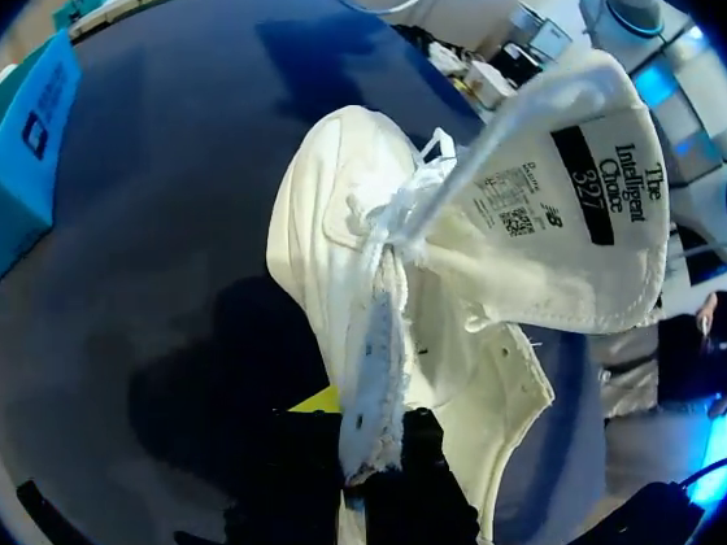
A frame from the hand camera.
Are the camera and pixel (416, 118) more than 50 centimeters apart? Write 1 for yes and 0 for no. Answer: 0
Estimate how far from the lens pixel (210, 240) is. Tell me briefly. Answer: Pixel (210, 240) has a depth from the camera of 21.6 centimeters.
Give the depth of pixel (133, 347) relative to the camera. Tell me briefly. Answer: Pixel (133, 347) appears at a camera distance of 16.9 centimeters.
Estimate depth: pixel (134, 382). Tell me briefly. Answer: The scene depth at pixel (134, 382) is 16.1 centimeters.
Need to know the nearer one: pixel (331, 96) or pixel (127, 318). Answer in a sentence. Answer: Between pixel (331, 96) and pixel (127, 318), the one closer to the camera is pixel (127, 318).
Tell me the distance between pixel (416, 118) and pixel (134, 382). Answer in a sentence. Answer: Taking depth into account, pixel (416, 118) and pixel (134, 382) are 44.8 centimeters apart.
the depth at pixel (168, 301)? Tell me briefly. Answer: The depth of pixel (168, 301) is 19.0 centimeters.
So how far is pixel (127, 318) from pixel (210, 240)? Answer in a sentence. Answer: The direct distance between pixel (127, 318) and pixel (210, 240) works out to 10.8 centimeters.
